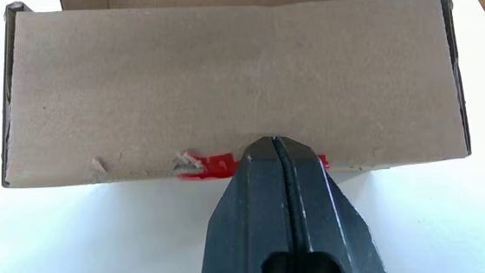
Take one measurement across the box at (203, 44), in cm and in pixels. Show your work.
Real size: about 14.5 cm
Edge pixels: (6, 55), (453, 32)
Size in pixels = sqrt((453 - 6)^2 + (55 - 32)^2) = 448 px
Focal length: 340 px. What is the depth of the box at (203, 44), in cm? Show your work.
Distance from the camera = focal length * real size / size in pixels = 340 * 14.5 / 448 = 11.0 cm
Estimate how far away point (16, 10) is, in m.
0.112
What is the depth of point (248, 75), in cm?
10.8
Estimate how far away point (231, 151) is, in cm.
10.3
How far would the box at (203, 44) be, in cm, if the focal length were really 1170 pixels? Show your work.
Distance from the camera = focal length * real size / size in pixels = 1170 * 14.5 / 448 = 37.9 cm
